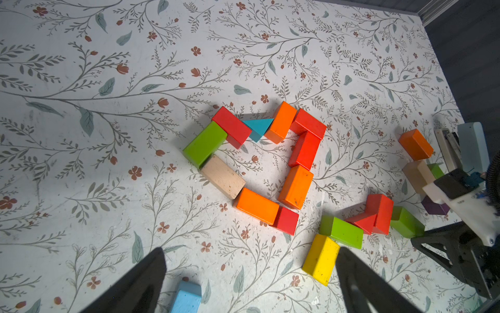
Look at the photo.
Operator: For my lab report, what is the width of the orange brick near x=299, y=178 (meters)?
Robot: The true width of the orange brick near x=299, y=178 is 0.037 m.
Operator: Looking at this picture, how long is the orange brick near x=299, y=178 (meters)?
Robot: The overall length of the orange brick near x=299, y=178 works out to 0.063 m.
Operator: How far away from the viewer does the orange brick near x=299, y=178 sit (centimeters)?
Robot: The depth of the orange brick near x=299, y=178 is 27.6 cm.
